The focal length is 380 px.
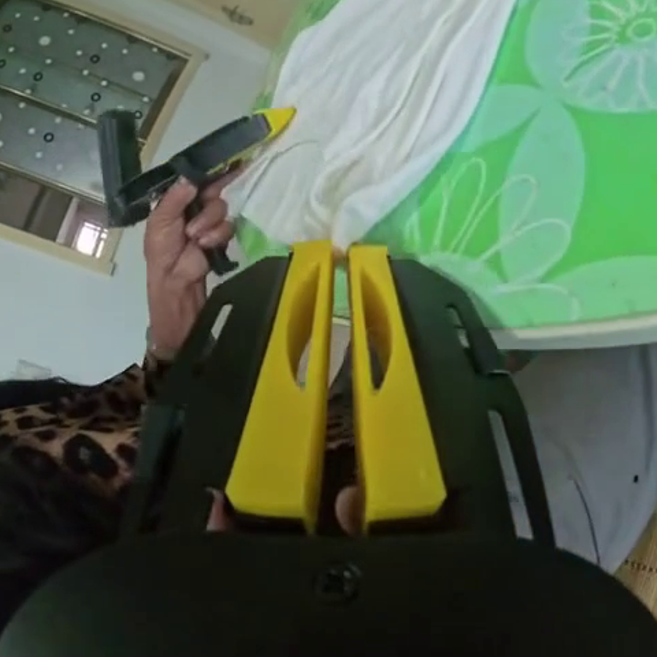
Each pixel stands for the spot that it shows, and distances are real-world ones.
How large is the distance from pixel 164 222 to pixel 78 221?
64.66 inches

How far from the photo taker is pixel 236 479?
0.07 meters

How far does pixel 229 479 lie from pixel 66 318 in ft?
5.88

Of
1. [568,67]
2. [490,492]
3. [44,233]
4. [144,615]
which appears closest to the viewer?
[144,615]

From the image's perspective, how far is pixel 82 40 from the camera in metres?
1.43

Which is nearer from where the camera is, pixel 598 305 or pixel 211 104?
pixel 598 305

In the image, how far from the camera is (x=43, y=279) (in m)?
1.41

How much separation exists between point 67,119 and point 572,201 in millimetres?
2160

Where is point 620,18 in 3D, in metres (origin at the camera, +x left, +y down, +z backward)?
(-0.095, -0.098, -0.075)

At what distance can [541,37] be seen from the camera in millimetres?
104

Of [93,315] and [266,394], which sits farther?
[93,315]

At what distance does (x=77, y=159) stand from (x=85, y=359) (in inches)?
37.10

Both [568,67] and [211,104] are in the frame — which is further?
[211,104]

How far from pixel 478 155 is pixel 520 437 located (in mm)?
105

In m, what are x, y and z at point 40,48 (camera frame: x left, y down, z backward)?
(1.524, -1.401, -1.322)

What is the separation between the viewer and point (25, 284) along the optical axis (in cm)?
137.2

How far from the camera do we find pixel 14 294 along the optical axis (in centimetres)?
134.8

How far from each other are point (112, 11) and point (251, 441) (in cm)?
248.3

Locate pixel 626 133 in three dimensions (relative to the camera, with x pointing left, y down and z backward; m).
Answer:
(-0.081, -0.052, -0.076)

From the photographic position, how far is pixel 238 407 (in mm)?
76

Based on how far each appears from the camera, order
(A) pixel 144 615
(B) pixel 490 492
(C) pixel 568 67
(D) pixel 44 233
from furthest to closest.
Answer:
1. (D) pixel 44 233
2. (C) pixel 568 67
3. (B) pixel 490 492
4. (A) pixel 144 615

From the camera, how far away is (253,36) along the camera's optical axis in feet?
5.76

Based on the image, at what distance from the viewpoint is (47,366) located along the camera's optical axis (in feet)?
4.64
